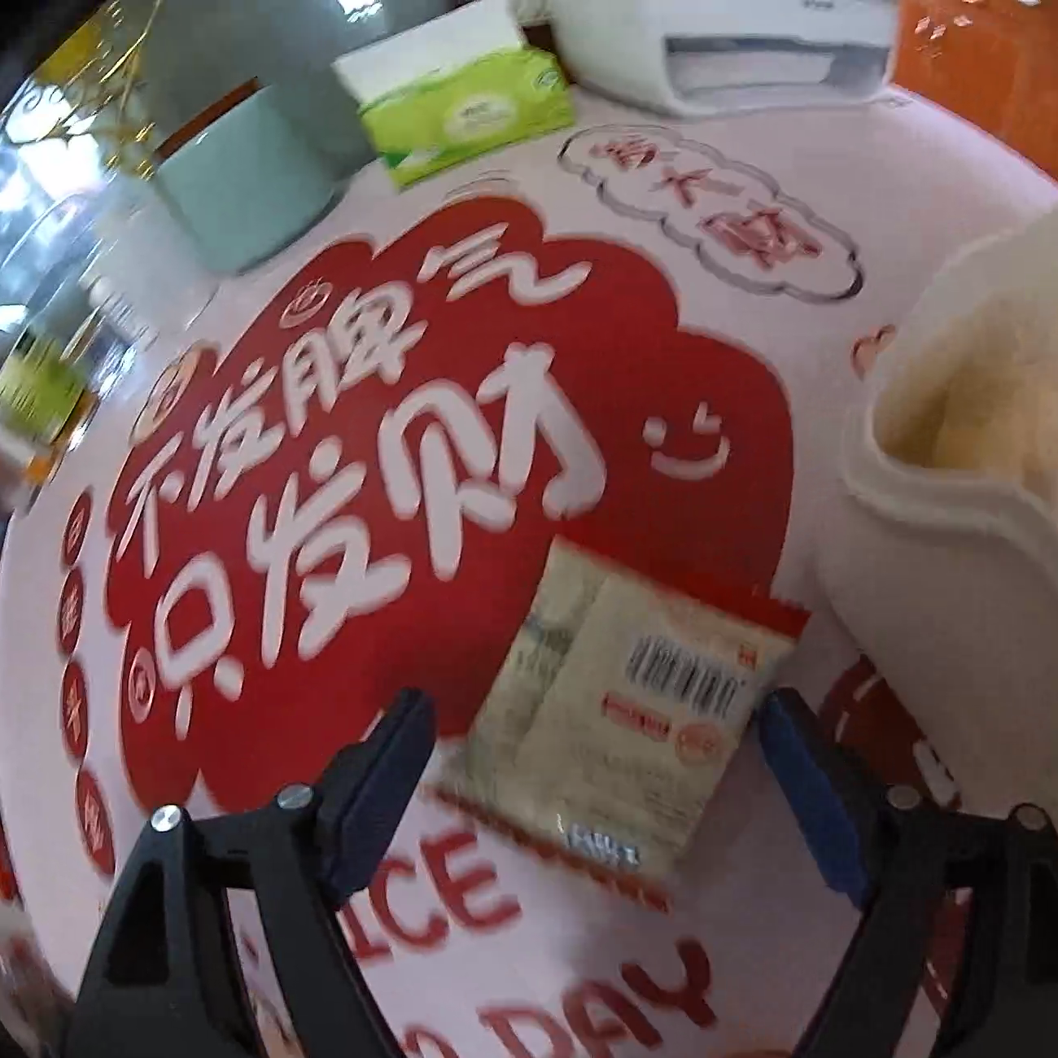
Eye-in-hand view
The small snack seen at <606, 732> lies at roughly 10.8 cm from the camera.
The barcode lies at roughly 11.2 cm from the camera.
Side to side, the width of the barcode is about 1.1 cm.
